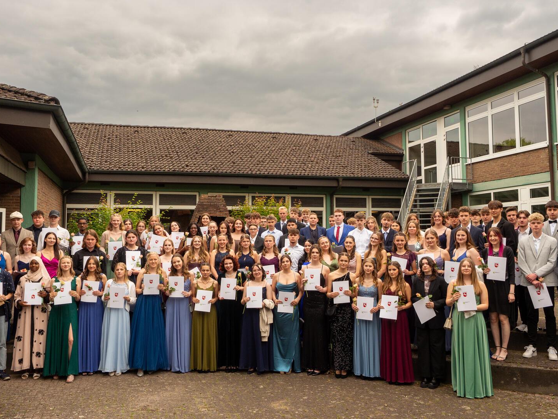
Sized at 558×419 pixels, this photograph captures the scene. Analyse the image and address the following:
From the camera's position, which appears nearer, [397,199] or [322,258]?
[322,258]

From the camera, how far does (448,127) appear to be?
62.5ft

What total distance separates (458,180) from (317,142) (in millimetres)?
8103

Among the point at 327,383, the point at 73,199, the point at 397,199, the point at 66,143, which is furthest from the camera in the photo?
the point at 397,199

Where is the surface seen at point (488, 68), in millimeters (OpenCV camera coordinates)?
(6786, -4576, 15884)

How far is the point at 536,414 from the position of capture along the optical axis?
553 centimetres

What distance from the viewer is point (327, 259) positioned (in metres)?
7.51

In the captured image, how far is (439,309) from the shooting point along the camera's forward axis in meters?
6.49

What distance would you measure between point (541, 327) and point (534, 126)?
9.50 meters

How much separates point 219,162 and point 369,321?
13.7m

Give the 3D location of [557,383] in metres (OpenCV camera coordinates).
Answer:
(3.51, 2.20, 6.18)

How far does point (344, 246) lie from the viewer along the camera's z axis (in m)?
7.94

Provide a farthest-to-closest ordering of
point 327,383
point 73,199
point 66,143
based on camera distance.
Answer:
point 73,199
point 66,143
point 327,383

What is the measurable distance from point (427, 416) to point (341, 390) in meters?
1.23

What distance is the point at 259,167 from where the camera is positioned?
772 inches

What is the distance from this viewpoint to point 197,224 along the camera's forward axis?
12.0m

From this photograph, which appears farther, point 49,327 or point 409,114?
point 409,114

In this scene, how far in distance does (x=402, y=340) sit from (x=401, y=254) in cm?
127

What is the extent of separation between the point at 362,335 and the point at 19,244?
5.15 meters

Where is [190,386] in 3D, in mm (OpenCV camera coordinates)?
(-1171, 2346, 6577)

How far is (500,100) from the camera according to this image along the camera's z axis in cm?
1658

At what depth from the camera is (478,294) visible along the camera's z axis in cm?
630

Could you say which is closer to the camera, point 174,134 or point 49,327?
point 49,327
